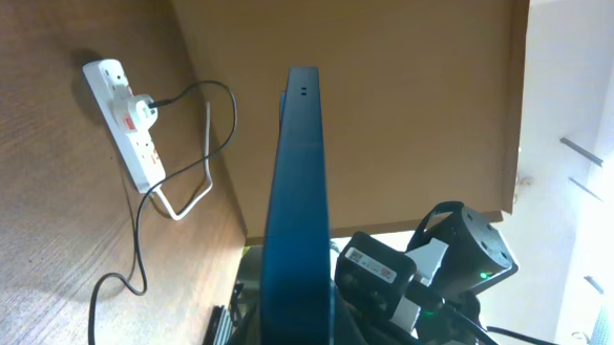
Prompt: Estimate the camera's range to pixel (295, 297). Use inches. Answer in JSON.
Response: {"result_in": 2.7}

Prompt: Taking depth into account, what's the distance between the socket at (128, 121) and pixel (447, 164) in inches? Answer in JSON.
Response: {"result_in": 31.3}

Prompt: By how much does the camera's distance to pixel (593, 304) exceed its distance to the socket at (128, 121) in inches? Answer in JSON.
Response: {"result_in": 97.2}

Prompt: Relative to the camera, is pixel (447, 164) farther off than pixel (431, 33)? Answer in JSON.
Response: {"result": true}

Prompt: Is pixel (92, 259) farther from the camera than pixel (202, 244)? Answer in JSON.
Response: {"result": false}

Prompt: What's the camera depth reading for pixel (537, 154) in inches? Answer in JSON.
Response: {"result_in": 108.1}

